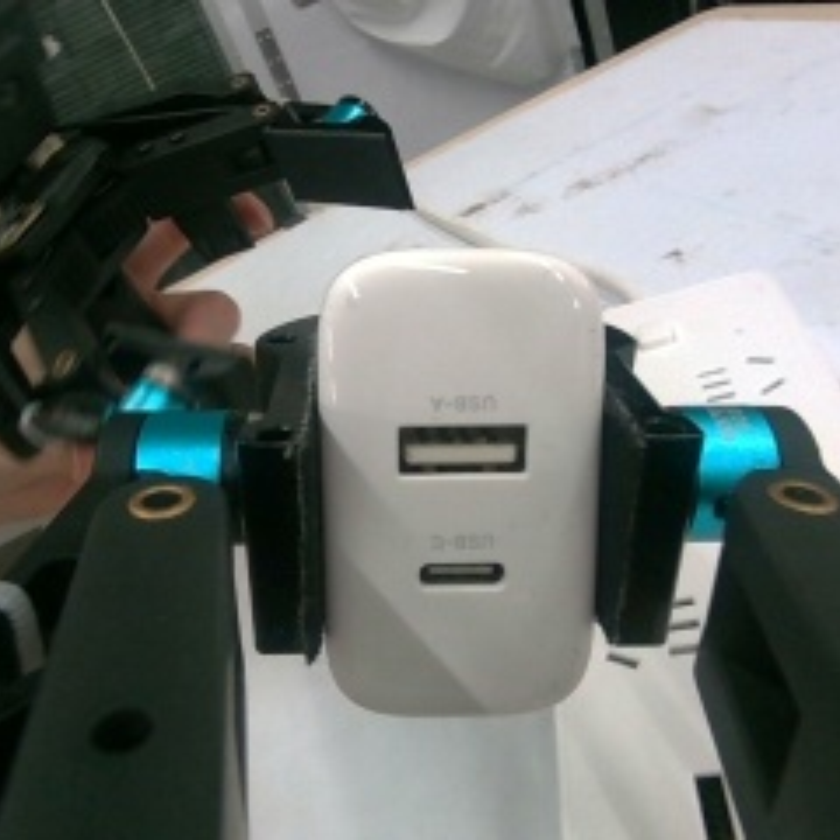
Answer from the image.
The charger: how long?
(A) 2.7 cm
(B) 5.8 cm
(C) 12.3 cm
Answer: (B) 5.8 cm
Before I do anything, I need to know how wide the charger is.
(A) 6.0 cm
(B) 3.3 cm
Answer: (B) 3.3 cm
